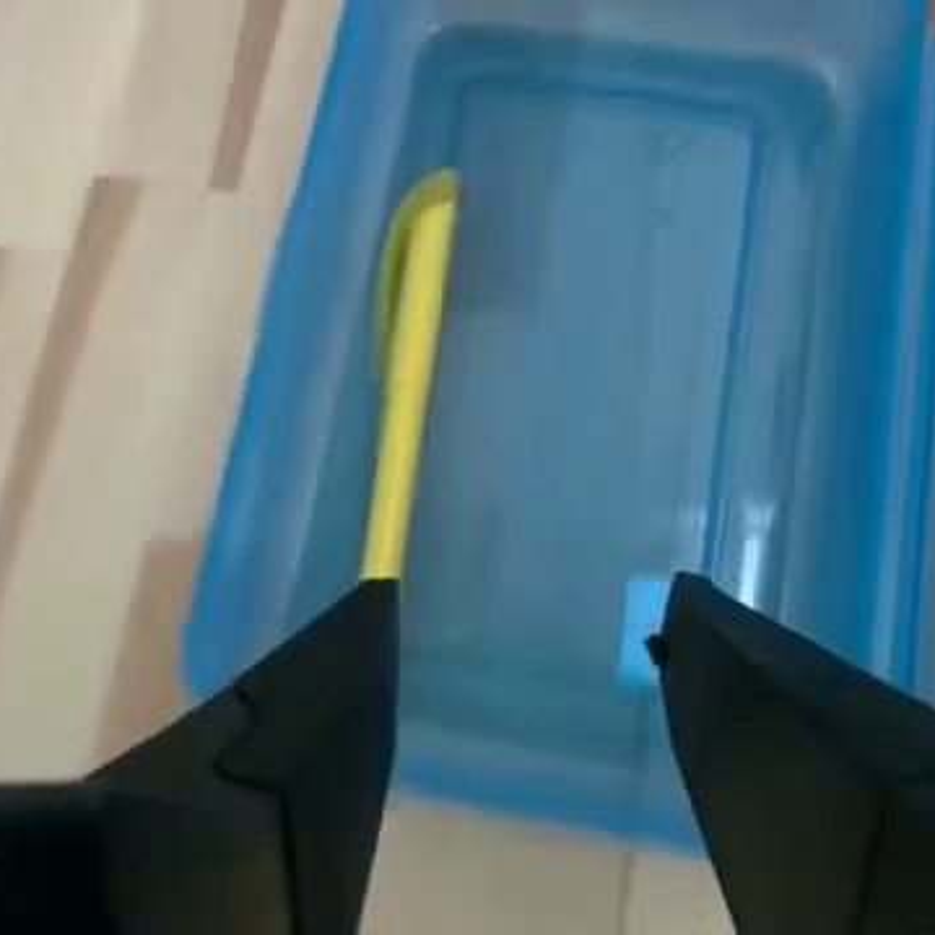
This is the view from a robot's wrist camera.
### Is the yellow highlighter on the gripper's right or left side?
left

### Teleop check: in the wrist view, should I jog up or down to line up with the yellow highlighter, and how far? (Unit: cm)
4.0 cm up

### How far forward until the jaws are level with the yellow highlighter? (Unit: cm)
~14.0 cm

